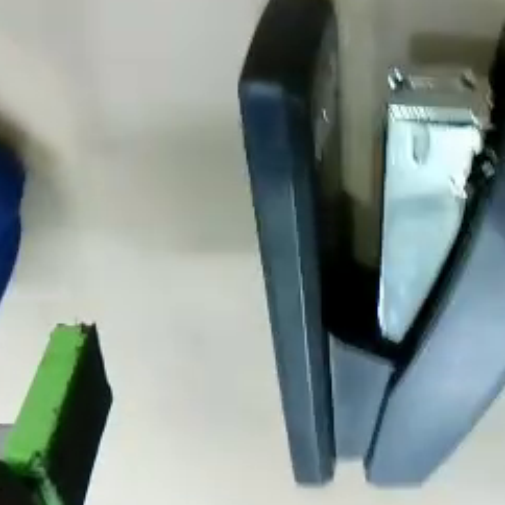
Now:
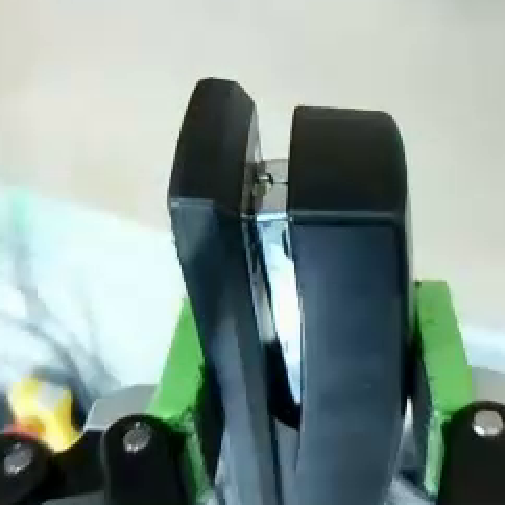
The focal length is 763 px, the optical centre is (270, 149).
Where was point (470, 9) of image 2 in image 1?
hidden
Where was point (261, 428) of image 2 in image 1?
moved
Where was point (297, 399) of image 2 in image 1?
moved
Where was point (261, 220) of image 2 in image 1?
moved
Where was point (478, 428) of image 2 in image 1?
on the gripper
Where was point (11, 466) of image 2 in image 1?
on the gripper
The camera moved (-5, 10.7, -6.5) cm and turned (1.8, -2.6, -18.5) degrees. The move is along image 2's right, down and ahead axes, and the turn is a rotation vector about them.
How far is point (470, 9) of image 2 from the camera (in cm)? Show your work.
Same point in image 1: hidden, so can't triangulate
Depth by eye ≈ 24.3 cm
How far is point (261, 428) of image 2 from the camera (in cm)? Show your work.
Same point in image 1: it moved, so can't triangulate
Depth by eye ≈ 13.2 cm
